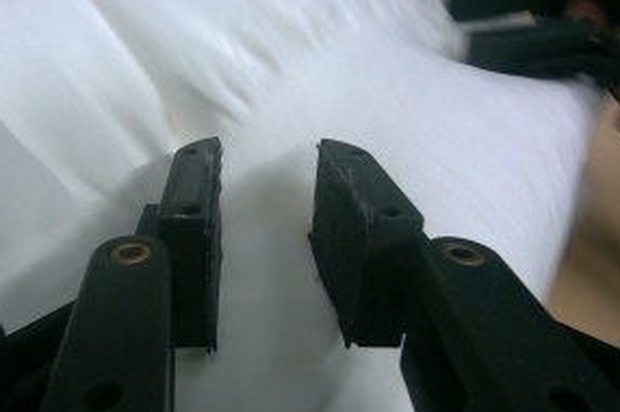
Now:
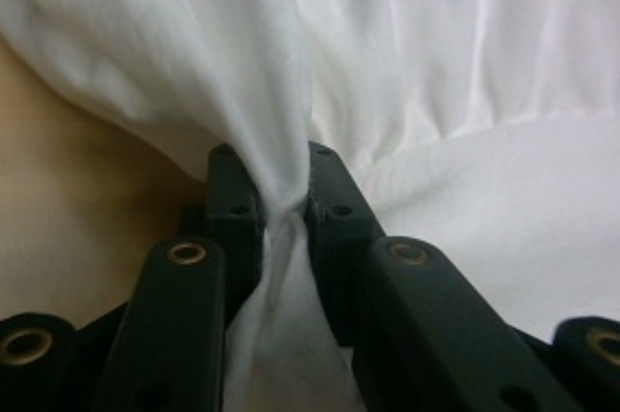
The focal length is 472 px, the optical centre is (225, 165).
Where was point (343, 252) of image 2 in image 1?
on the gripper
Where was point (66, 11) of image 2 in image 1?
out of view
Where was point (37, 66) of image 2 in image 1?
out of view
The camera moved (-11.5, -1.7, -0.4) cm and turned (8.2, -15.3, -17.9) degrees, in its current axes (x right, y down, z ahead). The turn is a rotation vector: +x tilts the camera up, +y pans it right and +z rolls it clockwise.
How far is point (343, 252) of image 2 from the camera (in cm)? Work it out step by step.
Match in image 1: it moves with the camera, so can't triangulate
Depth by eye ≈ 7.8 cm
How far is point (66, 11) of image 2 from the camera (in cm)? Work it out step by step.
Match in image 1: out of view, so can't triangulate
Depth by eye ≈ 12.1 cm
